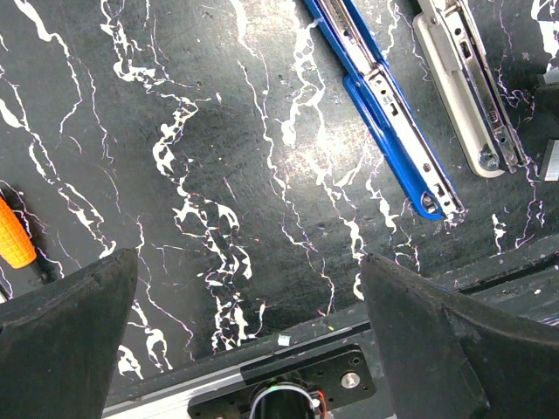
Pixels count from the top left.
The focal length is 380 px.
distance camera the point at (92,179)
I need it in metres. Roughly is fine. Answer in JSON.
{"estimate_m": 0.31}

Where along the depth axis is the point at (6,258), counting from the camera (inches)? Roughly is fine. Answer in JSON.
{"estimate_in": 12}

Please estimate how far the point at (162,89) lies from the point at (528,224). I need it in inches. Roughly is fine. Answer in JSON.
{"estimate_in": 14}

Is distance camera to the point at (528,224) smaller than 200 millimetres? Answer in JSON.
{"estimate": false}

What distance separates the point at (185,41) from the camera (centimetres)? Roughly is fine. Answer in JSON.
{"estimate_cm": 28}

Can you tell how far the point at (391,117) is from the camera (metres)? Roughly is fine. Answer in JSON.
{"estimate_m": 0.29}

